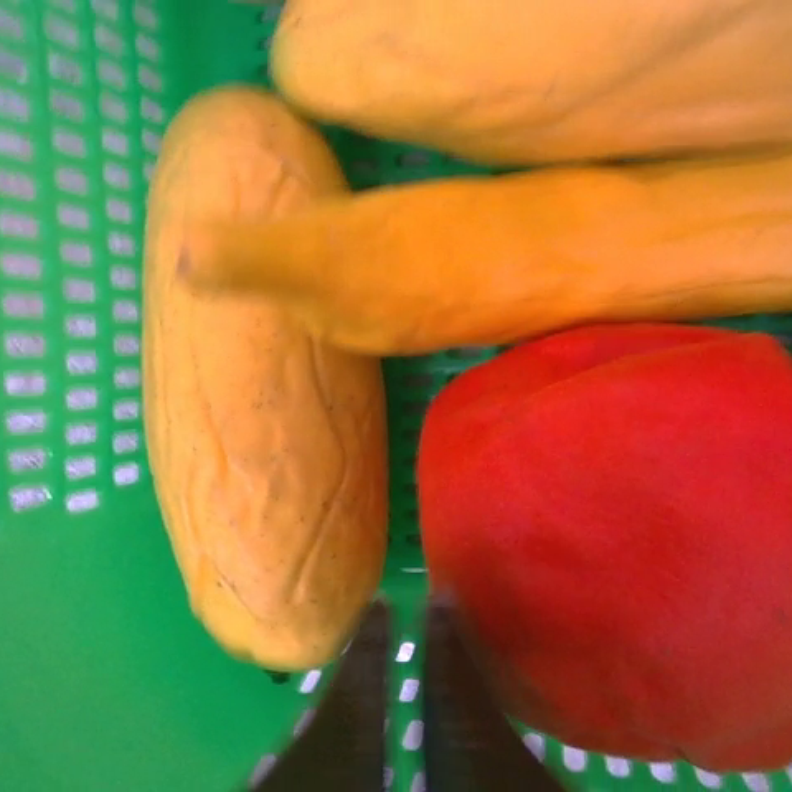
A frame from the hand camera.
Is the yellow oblong fruit located at (263, 396) displaced by at most 2 centimeters from the gripper's pointing axis?
[a] No [b] Yes
a
Does the red fruit located at (634, 528) need moving right or left to be centred horizontally in the frame?
[a] right [b] left
b
In reach or out of reach: with a 20 centimeters straight-line reach from the fingertips, is the banana within reach?
[a] Yes [b] No
a
Starting from the yellow oblong fruit located at (263, 396), which way in the image do you go to reach the red fruit located at (634, 528): up or down?
[a] up [b] down
b
Would going 2 centimeters forward take the gripper's fingertips beyond the yellow oblong fruit located at (263, 396)?
[a] No [b] Yes
a
